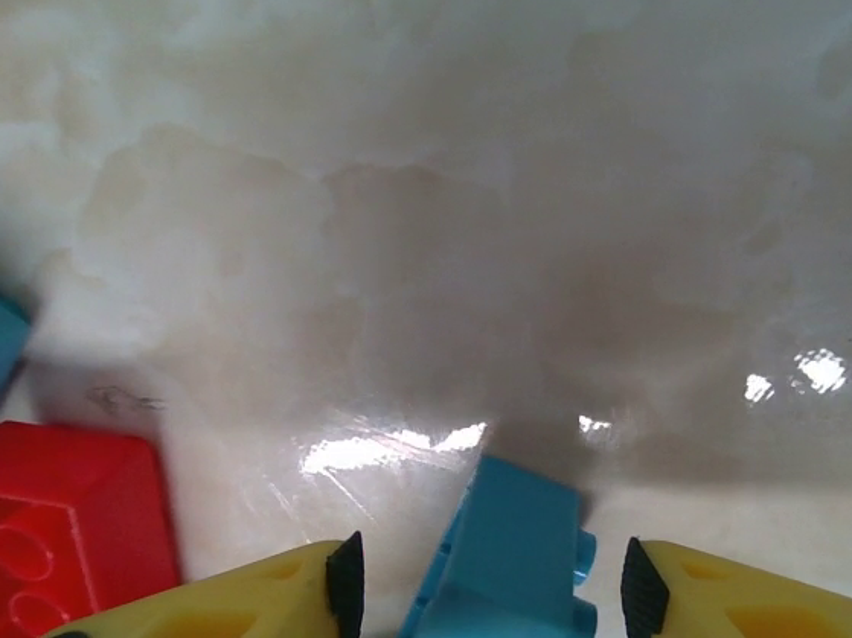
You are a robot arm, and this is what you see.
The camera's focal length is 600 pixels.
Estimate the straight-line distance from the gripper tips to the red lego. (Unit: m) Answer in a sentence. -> That's about 0.070 m.
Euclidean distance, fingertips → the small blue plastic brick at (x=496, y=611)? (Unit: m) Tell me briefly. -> Around 0.009 m, I'd say.
